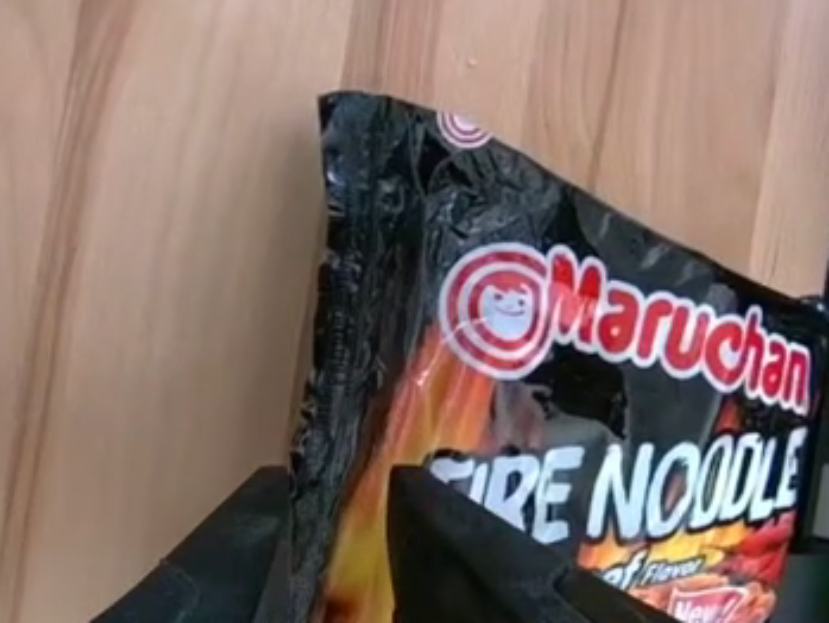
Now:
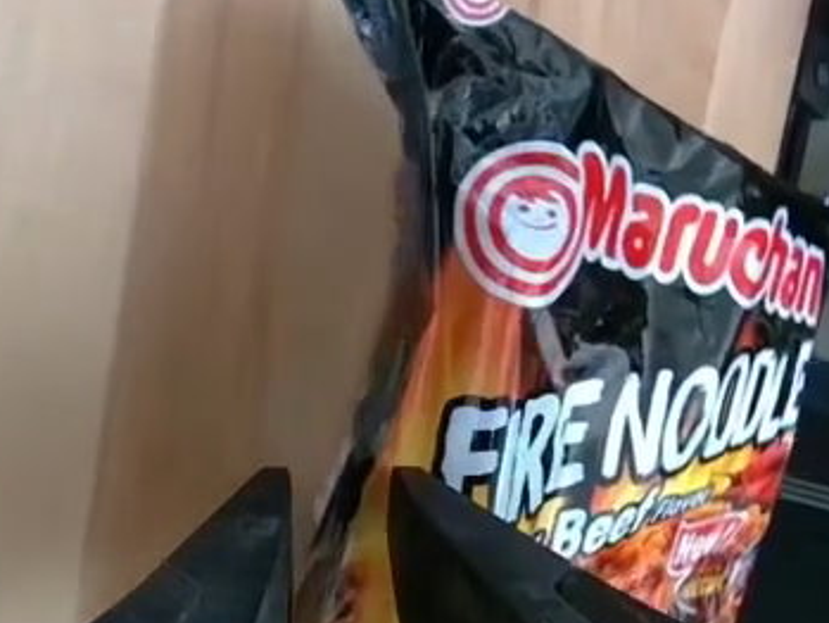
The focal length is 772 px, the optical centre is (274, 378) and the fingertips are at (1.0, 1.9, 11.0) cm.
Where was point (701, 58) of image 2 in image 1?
[747, 183]
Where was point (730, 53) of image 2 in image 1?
[774, 174]
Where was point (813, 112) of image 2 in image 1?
out of view
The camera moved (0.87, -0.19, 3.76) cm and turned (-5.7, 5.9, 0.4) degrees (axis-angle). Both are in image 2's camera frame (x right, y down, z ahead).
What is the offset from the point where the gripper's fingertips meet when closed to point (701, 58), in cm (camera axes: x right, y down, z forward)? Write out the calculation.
Match in image 1: (747, 183)
Lens distortion: small
Without the rotation = (747, 183) rotated by (5.7, -5.9, -0.4) degrees = (654, 109)
Disparity in y = 109 - 58 = 51 px
Pixels from centre = 109 - 378 = -269 px
Depth = (focal length · move down - pixels from centre · move ahead) / disparity = (772 · (-0.19) - (-269) · 3.76) / 51 = (-146.68 - (-1011.44)) / 51 = 864.76 / 51 = 17.0 cm
Right of the camera ≈ 9.6 cm
Down from the camera ≈ -7.1 cm
From the fingertips = (right, down, depth) - fingertips = (9.6, -7.1, 17.0) - (1.0, 1.9, 11.0) = (8.6, -9.0, 6.0) cm
Between the fingers? no
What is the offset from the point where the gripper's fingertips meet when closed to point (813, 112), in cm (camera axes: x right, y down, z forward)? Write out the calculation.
Match in image 1: out of view, so can't triangulate
Depth by eye ≈ 20.4 cm
Right of the camera ≈ 14.5 cm
Down from the camera ≈ -7.1 cm
From the fingertips = (right, down, depth) - fingertips = (14.5, -7.1, 20.4) - (1.0, 1.9, 11.0) = (13.5, -9.0, 9.4) cm
Between the fingers? no
